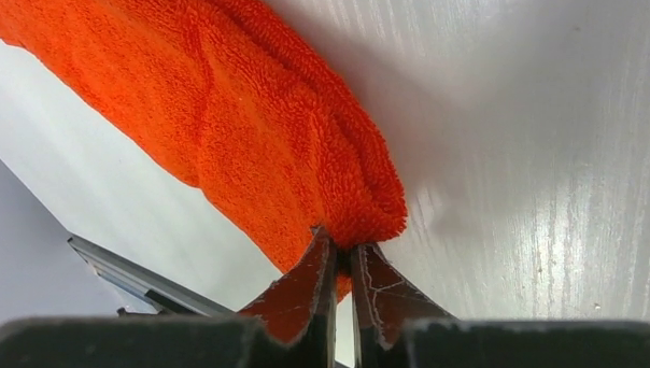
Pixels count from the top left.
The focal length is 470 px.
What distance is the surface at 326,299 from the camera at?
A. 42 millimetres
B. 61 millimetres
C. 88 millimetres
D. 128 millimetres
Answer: C
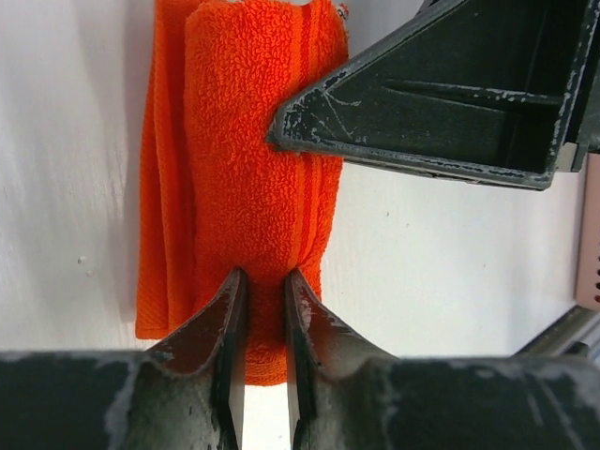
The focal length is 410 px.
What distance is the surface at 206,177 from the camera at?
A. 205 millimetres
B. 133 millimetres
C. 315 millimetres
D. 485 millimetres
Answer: B
